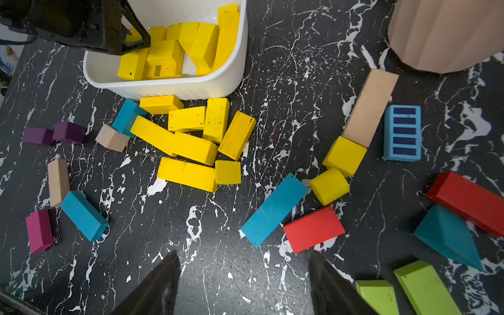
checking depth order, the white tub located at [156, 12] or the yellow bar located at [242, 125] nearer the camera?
Closer: the yellow bar
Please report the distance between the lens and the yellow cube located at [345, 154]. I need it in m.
About 0.190 meters.
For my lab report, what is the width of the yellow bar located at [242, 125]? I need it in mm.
I'd put it at 32 millimeters.
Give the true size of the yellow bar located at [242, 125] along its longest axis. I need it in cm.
It comes to about 5.8 centimeters.
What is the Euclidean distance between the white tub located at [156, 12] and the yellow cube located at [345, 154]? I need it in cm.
About 36.3 centimeters, straight-line.
